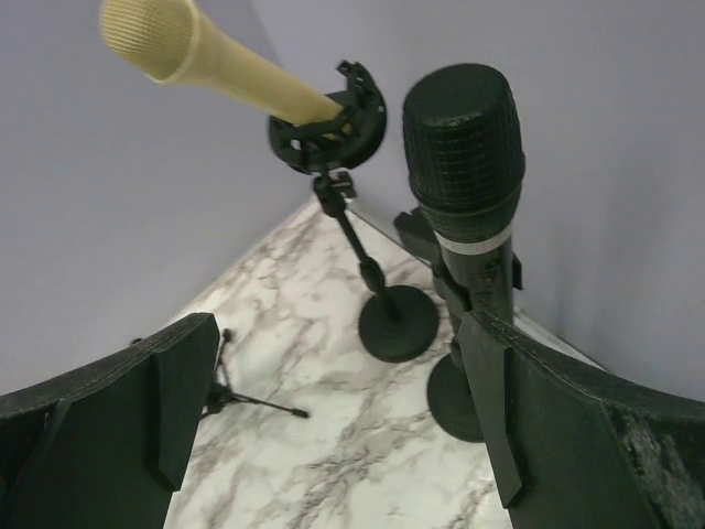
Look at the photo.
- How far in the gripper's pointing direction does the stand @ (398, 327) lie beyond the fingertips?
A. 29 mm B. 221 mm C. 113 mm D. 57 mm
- B
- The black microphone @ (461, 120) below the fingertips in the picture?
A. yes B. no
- B
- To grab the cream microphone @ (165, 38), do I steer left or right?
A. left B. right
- A
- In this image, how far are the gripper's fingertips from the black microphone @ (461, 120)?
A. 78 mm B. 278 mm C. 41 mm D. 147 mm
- A
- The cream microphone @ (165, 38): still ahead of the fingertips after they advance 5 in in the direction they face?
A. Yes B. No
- A
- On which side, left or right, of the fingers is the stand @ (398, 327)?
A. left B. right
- B
